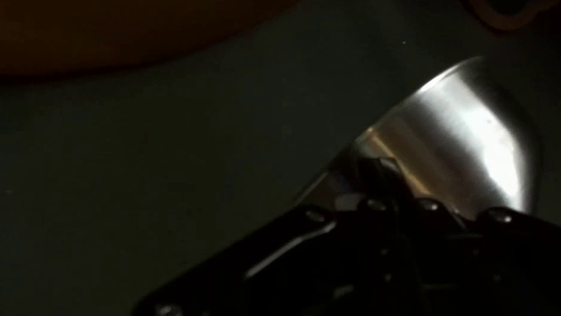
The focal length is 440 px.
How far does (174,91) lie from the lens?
82.4 cm

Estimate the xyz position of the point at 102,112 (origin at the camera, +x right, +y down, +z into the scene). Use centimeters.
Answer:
(-30.9, -7.9, 76.7)

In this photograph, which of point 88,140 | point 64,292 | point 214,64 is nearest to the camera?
point 64,292

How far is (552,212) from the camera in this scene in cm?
91.6

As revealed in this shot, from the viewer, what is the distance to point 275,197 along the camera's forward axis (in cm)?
78.0

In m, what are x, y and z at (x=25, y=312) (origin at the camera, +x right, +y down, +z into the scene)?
(-0.345, 0.209, 0.614)

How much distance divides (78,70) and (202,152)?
0.256 metres

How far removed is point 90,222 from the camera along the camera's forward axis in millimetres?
686

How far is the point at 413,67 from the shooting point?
102.5 cm

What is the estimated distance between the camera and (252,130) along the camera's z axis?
0.830 meters

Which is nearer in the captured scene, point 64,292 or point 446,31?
point 64,292

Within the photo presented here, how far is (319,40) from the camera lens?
3.219ft

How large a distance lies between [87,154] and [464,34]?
93.0 cm

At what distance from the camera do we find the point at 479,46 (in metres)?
1.094

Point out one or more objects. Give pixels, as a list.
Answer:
- silvery metal shade (465, 128)

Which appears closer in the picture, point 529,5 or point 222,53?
point 222,53

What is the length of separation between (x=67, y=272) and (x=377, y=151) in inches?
24.13

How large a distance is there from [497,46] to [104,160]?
976mm
